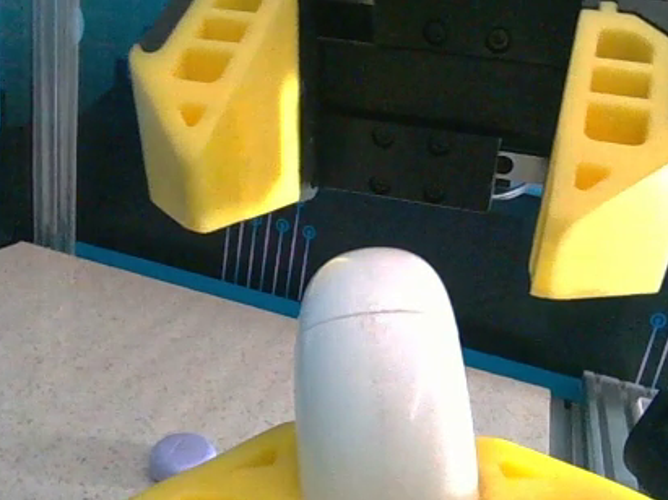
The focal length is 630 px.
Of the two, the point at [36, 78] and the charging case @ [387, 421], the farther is the point at [36, 78].
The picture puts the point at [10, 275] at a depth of 0.780 m.
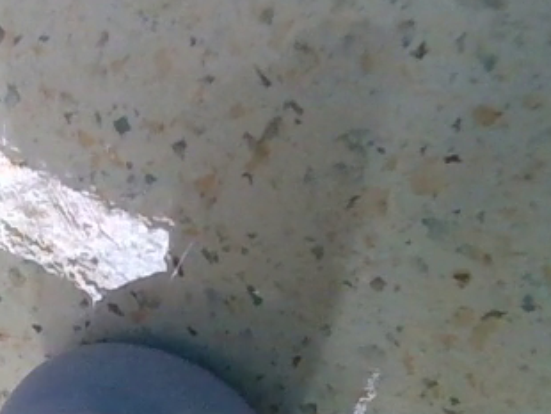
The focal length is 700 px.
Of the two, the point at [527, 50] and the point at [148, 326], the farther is the point at [148, 326].
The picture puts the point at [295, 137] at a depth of 0.091 m.
